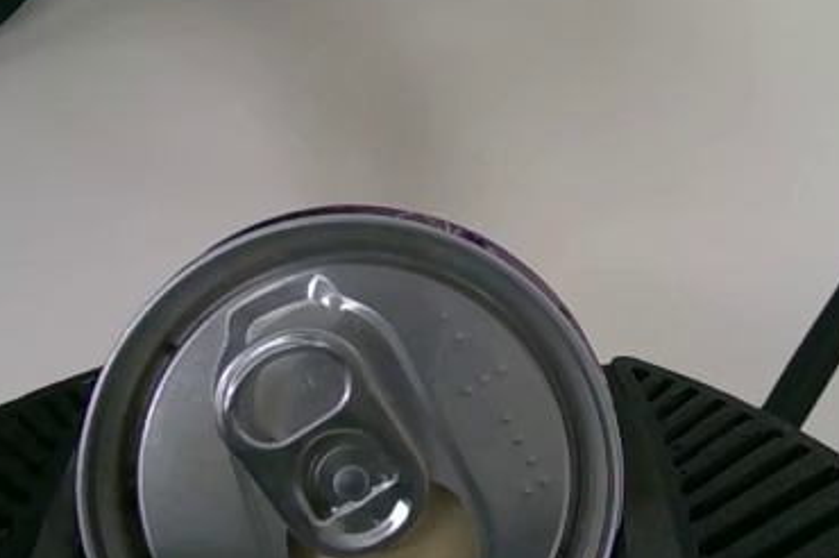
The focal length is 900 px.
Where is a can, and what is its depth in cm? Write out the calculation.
Location: (352, 447)
Edges: (78, 479), (620, 479)
Size in the image = 620 − 78 = 542 px
Physical size ≈ 5.5 cm
Depth = focal length × physical size ÷ size in the image = 900 × 5.5 ÷ 542 = 9.1 cm
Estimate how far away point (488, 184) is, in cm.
36.2
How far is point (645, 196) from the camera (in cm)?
37.1
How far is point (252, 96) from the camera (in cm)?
35.1
